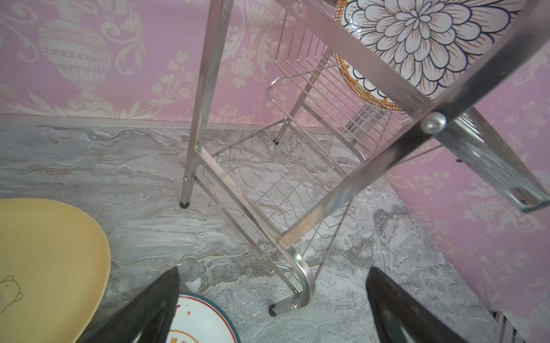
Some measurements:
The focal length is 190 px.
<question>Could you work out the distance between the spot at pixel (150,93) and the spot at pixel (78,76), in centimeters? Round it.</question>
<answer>approximately 11 cm</answer>
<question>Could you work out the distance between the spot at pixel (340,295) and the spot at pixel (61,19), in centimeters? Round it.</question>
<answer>approximately 63 cm</answer>
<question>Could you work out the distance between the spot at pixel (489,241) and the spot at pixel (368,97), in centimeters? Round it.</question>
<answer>approximately 67 cm</answer>
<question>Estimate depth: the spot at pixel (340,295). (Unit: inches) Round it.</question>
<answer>approximately 15 in</answer>
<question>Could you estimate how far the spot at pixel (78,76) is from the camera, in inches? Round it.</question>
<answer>approximately 13 in</answer>
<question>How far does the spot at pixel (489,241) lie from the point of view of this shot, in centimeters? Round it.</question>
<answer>approximately 58 cm</answer>
